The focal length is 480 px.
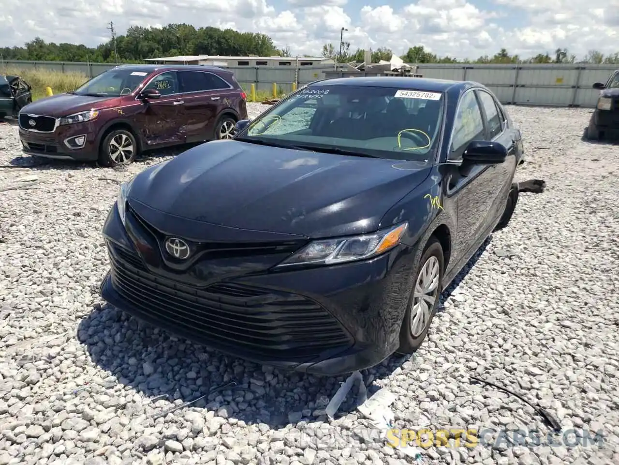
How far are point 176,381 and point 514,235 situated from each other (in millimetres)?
4277

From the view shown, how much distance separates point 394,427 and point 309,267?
0.98 metres

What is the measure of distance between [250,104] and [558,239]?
16639 mm

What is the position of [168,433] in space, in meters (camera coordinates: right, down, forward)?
(-0.70, 0.99, 2.37)

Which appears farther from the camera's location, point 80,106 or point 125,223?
point 80,106

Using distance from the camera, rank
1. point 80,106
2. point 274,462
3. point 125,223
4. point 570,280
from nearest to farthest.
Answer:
point 274,462 < point 125,223 < point 570,280 < point 80,106

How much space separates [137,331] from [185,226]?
115 cm

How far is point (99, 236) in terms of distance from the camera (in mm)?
5008

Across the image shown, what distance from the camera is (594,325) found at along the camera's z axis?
11.9ft

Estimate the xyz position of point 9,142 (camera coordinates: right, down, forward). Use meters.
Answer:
(-6.34, -1.91, 10.09)

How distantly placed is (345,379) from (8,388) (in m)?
1.90

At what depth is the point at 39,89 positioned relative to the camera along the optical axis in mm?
21578

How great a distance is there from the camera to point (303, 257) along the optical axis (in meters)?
2.36

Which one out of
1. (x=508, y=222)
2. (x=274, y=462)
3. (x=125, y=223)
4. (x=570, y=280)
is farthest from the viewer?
(x=508, y=222)

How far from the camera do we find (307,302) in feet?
7.71

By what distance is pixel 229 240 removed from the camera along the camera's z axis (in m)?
2.39

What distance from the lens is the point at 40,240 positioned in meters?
4.86

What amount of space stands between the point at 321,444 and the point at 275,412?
0.34 m

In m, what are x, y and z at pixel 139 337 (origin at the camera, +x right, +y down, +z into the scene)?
(-1.14, 0.70, 3.19)

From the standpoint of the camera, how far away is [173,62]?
142ft

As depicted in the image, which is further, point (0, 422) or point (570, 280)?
point (570, 280)

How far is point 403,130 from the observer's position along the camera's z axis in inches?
138

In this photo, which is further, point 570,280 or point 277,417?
point 570,280
